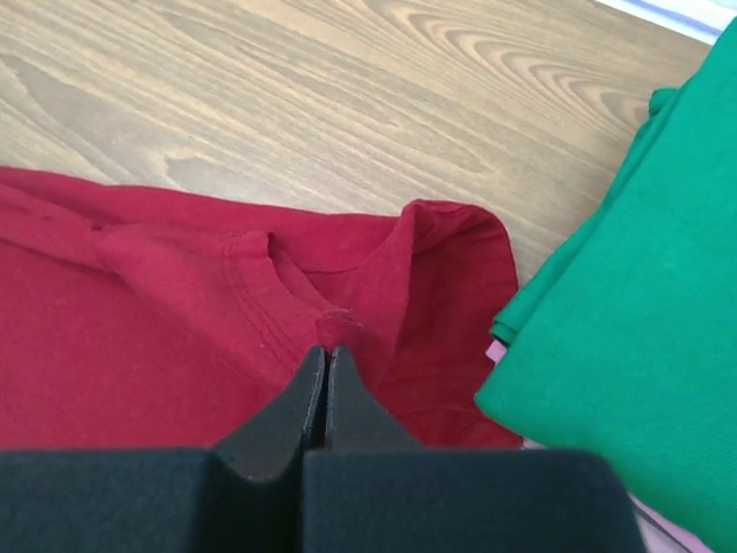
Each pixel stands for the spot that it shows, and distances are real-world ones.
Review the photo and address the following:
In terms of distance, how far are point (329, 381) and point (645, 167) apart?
0.181m

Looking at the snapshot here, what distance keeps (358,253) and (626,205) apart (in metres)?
0.149

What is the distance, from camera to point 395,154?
33.7 centimetres

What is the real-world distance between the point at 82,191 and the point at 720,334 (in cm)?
37.4

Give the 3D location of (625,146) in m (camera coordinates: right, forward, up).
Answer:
(0.153, 0.318, 0.078)

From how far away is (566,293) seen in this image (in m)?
0.220

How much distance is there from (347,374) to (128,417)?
0.812 ft

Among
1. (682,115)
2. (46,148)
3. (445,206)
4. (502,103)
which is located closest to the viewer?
(682,115)

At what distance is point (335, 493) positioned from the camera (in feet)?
0.106

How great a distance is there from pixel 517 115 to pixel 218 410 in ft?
0.846

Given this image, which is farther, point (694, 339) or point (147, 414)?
point (147, 414)

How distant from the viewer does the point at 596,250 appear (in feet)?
0.725

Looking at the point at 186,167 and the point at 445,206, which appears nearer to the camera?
the point at 445,206

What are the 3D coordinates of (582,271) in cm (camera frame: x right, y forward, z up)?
(8.9, 22.0, 0.2)

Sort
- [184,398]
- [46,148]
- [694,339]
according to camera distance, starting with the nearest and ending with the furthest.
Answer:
[694,339] < [184,398] < [46,148]

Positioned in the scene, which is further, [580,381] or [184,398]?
[184,398]

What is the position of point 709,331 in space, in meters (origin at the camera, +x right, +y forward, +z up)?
(0.126, 0.196, -0.021)

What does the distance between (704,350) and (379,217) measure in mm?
185

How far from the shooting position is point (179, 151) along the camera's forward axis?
0.360m

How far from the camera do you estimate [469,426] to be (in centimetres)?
28.1

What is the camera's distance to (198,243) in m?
0.312

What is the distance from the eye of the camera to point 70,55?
397mm

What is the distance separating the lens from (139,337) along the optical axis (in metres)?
0.324
